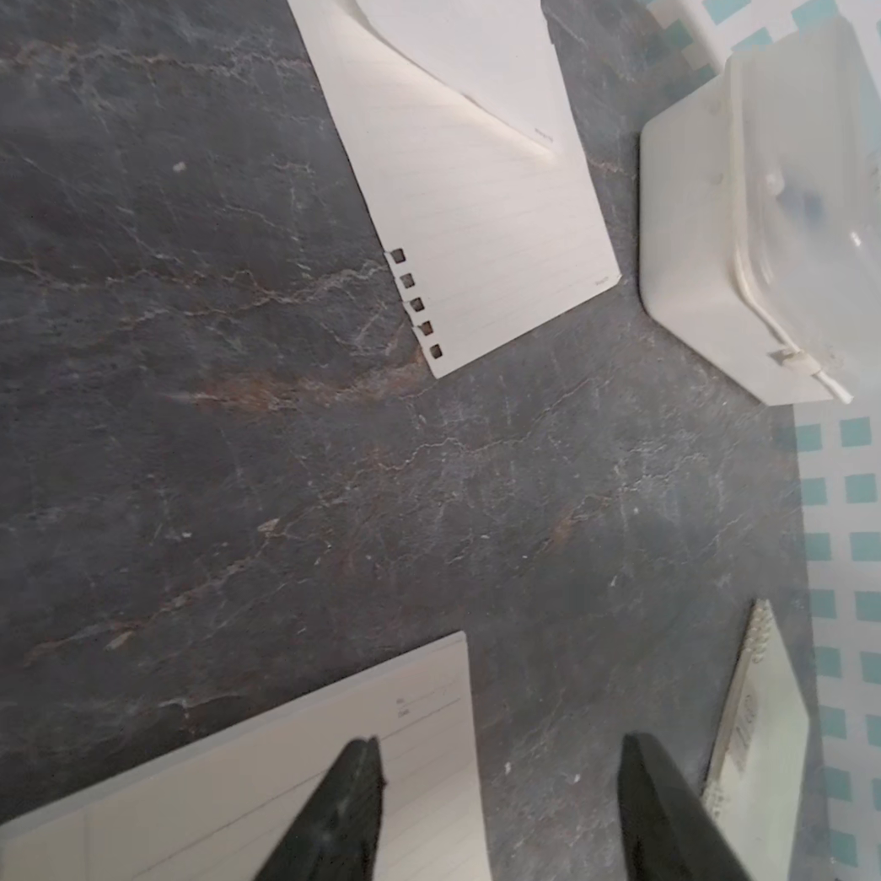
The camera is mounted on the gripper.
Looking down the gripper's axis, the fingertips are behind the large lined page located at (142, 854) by 1 inch.
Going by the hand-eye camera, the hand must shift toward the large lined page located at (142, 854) down.
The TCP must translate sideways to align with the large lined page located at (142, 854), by 4 inches to the left.
